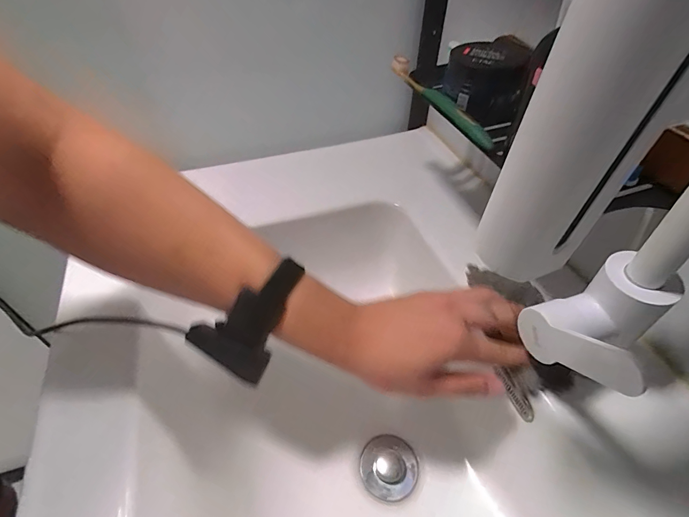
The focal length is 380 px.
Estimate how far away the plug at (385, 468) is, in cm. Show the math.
Opposite edges: (389, 434), (389, 503)
Physical span across the line of sight ≈ 7.4 cm
Span in pixels = 503 - 434 = 69 px
Distance from the camera = focal length · physical span / span in pixels = 380 · 7.4 / 69 = 40.8 cm
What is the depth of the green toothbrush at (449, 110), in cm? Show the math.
Opposite edges: (393, 59), (493, 149)
Physical span across the line of sight ≈ 13.2 cm
Span in pixels = √((493 - 393)² + (149 - 59)²) = 135 px
Distance from the camera = focal length · physical span / span in pixels = 380 · 13.2 / 135 = 37.2 cm
